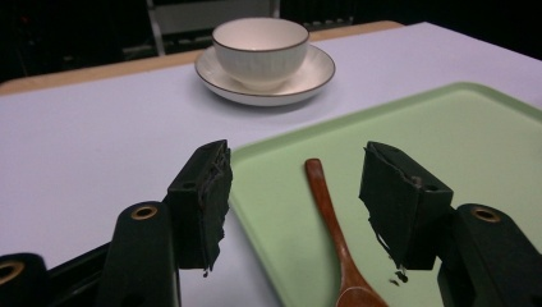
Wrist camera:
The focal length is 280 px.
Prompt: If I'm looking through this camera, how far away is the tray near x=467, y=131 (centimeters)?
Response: 31.2

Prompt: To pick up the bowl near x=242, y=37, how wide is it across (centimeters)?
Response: 10.0

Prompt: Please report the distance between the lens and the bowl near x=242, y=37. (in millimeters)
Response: 360

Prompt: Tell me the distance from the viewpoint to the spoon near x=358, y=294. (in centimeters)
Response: 16.3

